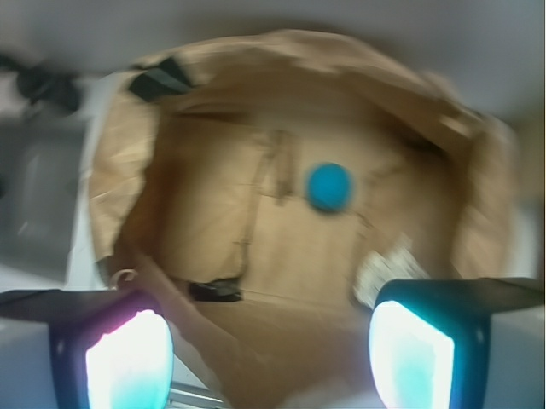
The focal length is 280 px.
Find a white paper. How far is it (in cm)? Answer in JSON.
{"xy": [383, 269], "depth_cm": 24.6}
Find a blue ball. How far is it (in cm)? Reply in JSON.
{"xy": [329, 187], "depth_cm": 23.1}
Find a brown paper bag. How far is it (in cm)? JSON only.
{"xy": [128, 178], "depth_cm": 16.4}
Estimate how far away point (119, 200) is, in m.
0.161
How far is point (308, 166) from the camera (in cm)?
26.5
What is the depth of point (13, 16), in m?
0.213
